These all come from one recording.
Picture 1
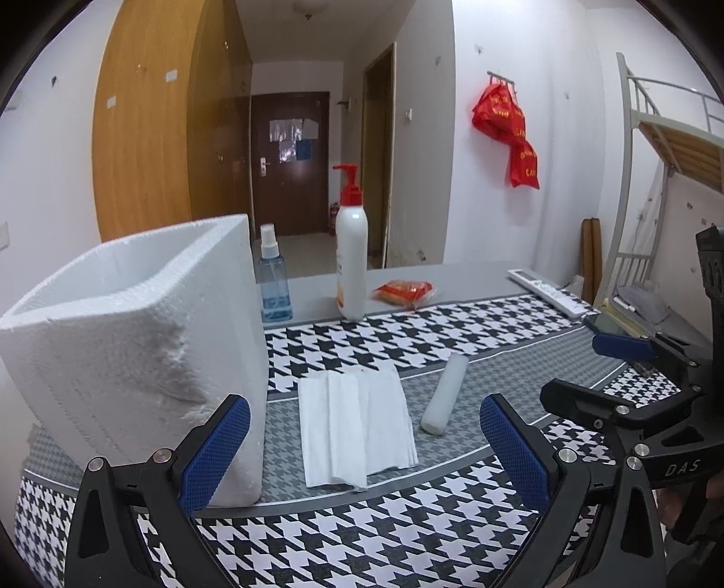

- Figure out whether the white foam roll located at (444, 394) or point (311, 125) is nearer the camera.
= white foam roll located at (444, 394)
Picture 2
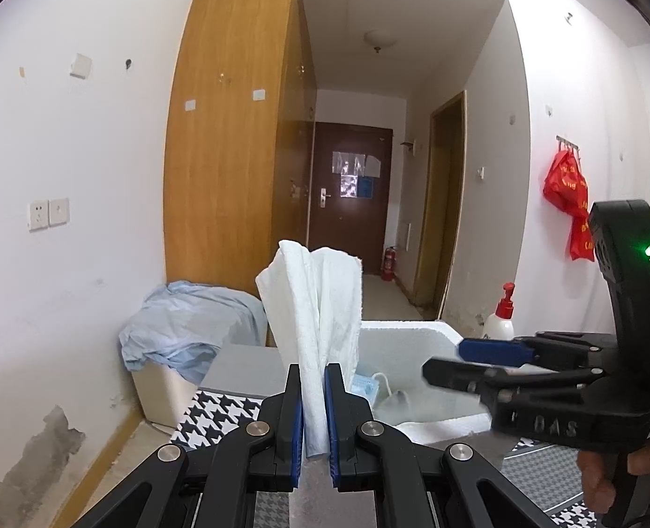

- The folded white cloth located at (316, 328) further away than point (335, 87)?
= nope
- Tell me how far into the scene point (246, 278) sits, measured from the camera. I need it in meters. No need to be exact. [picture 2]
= 1.41
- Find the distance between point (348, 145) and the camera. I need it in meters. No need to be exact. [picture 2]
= 3.61
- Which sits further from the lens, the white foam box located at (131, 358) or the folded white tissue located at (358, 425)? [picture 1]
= folded white tissue
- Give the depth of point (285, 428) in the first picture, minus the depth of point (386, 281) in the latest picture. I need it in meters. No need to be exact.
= -3.53
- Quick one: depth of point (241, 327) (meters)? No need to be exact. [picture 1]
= 0.18
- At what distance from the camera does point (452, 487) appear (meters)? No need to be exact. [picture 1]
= 0.17
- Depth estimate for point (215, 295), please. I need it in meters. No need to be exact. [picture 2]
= 1.31
